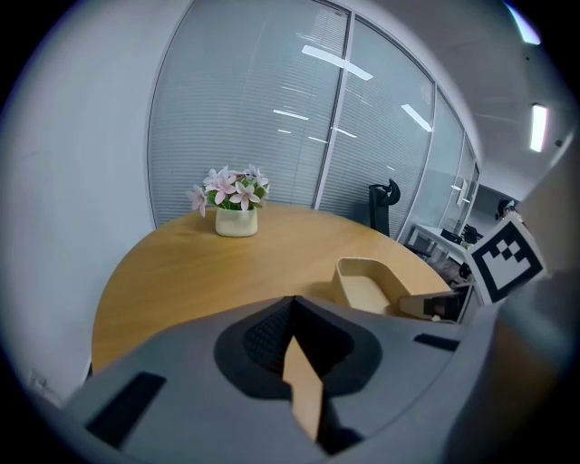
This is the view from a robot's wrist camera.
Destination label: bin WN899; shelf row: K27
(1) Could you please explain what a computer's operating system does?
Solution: It manages the computer's hardware and lets other programs run.
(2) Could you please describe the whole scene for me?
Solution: The view is a wide-angle look at an indoor office space, with a gripper in the foreground facing a rounded wooden table. Several items rest on the tabletop, and glass partitions with blinds stand behind it. More office furniture and ceiling lights can be seen toward the right.
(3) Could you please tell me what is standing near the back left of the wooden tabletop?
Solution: It is a pale pot of pink and white flowers with green leaves.
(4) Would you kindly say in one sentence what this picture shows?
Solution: It shows a gripper's view of a wooden table in an office with glass partitions.
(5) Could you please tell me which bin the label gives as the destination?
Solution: Bin WN899
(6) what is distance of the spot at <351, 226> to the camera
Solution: 65.4 cm
